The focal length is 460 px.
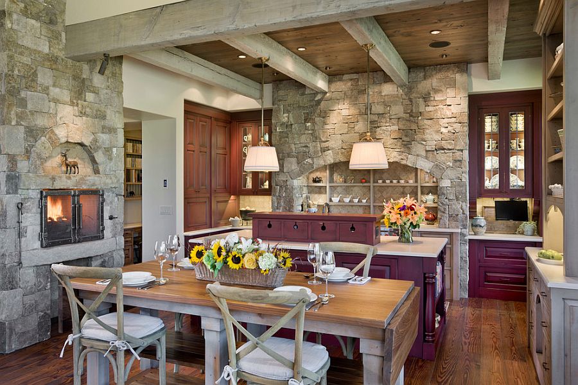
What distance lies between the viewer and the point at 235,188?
7.65m

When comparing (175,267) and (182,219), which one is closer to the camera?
(175,267)

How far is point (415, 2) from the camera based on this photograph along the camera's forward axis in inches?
117

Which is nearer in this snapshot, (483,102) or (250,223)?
(483,102)

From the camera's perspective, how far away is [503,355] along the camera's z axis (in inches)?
156

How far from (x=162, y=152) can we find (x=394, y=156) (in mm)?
3182

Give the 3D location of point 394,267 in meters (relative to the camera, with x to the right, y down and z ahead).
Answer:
(0.90, 0.64, 3.96)

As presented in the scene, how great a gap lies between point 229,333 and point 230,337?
2 centimetres

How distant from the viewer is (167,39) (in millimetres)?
3834

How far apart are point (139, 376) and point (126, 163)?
5.92m

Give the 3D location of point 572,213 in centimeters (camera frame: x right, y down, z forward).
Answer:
(175, 13, 287)

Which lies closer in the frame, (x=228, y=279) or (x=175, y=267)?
(x=228, y=279)

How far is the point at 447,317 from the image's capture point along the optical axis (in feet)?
16.9

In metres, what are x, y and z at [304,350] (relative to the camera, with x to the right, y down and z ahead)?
(0.08, 0.81, 2.38)

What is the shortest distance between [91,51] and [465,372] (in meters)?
4.22

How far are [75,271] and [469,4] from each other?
149 inches

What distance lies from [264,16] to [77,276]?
2.21m

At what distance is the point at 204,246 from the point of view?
2.87m

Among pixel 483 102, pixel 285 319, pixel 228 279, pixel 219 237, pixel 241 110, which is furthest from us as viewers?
pixel 241 110

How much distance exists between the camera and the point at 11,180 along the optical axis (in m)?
3.99

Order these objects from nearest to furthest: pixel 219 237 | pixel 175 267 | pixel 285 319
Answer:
pixel 285 319 → pixel 175 267 → pixel 219 237

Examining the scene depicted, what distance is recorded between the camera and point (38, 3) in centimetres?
418

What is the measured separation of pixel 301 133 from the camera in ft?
22.6
